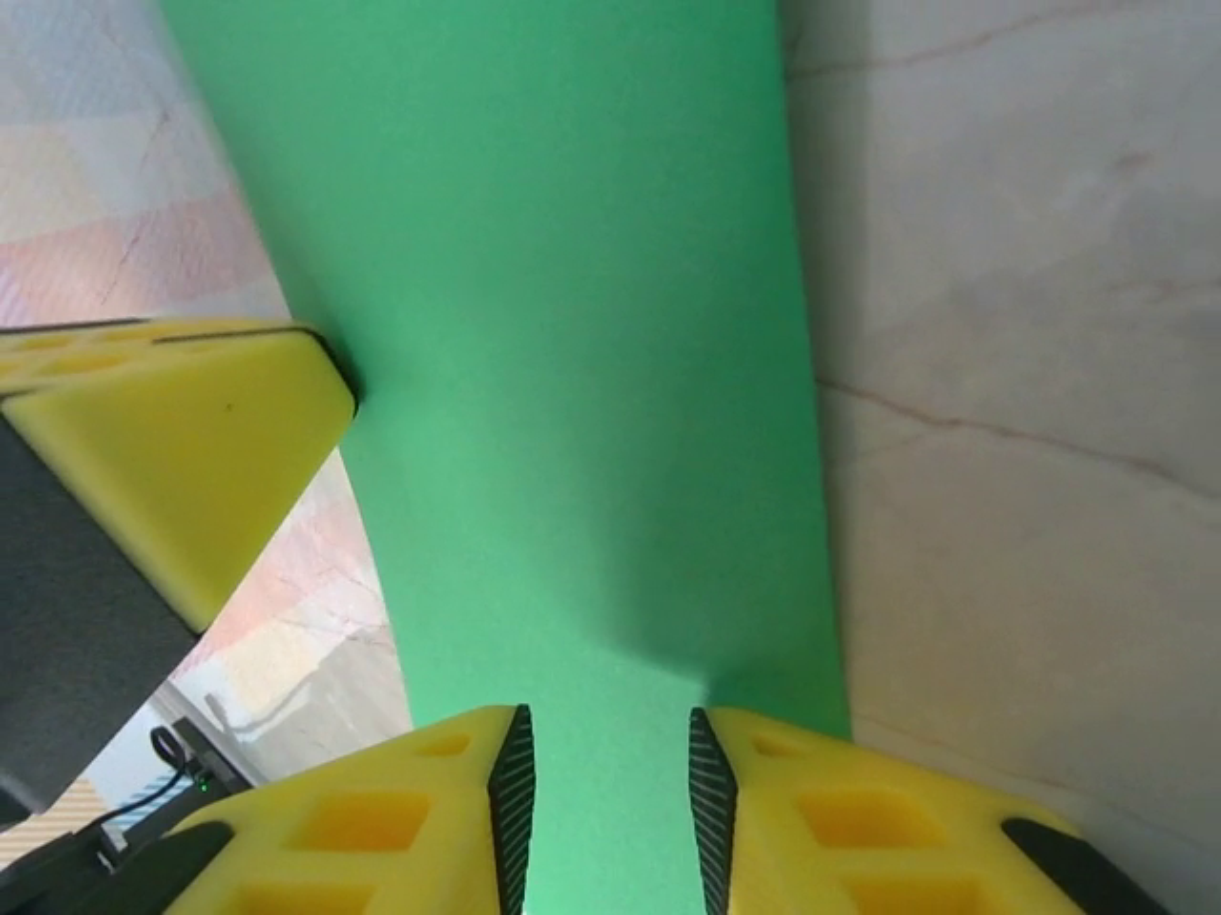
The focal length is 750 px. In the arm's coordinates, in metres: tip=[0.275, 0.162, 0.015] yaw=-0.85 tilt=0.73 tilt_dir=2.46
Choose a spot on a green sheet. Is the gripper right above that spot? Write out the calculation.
Green sheet: at (523, 204)
Where the gripper would land: (653, 702)
Offset right in the image ≈ -0.017 m
Offset up in the image ≈ 0.061 m
Image right, in the arm's axes = (cos(yaw), sin(yaw)) = (cos(-0.85), sin(-0.85)) = (0.660, -0.751)
Image up, in the arm's axes = (-sin(yaw), cos(yaw)) = (0.751, 0.660)
Move = offset right × image right + offset up × image up = -0.017 × (0.660, -0.751) + 0.061 × (0.751, 0.660) = (0.035, 0.053) m
Target = tip + move = (0.275, 0.162) + (0.035, 0.053) = (0.310, 0.215) m
Length of the move = √(0.035² + 0.053²) = 0.064 m
Lined up (within 0.02 m)? 0.064 ≥ 0.02, so no
